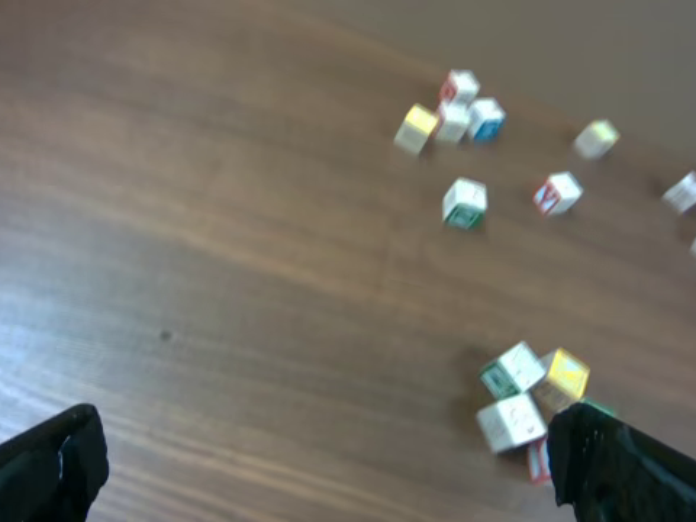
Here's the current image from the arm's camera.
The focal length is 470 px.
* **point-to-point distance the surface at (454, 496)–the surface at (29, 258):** 337 mm
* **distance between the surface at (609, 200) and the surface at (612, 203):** 5 mm
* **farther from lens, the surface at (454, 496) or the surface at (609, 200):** The surface at (609, 200)
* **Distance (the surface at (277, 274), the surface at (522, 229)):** 264 mm
